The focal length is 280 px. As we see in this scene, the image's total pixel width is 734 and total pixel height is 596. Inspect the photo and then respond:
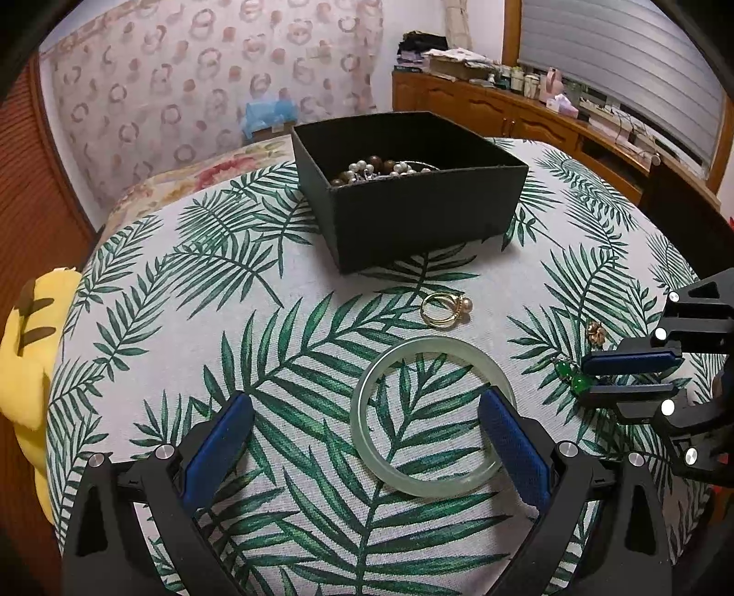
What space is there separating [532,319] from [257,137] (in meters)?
1.865

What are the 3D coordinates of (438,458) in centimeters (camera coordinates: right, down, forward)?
(2.9, 5.9, 10.1)

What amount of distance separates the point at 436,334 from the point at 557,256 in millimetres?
122

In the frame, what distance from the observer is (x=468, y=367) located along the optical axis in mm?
125

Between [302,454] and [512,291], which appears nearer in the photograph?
[302,454]

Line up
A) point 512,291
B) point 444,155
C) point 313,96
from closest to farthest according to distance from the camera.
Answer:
point 512,291, point 444,155, point 313,96

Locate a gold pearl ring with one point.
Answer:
[444, 310]

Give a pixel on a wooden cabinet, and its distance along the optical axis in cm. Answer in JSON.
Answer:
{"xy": [528, 119], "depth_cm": 96.9}

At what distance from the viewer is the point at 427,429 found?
10.9cm

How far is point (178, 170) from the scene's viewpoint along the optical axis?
3.154 feet

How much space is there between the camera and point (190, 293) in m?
0.157

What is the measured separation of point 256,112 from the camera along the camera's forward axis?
143.6 centimetres

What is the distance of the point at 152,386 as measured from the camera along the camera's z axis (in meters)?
0.118

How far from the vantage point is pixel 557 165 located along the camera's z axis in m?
0.284

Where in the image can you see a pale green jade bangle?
(434, 415)

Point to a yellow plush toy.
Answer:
(23,367)

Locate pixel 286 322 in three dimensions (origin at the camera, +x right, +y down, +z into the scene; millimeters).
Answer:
(-41, 6, 142)

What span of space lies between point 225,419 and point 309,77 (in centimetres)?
214.4

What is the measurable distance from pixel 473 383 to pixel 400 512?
0.065 metres

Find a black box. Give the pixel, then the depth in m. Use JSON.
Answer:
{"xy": [408, 184], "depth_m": 0.125}

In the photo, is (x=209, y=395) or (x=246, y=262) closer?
(x=209, y=395)

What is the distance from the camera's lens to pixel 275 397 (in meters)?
0.118
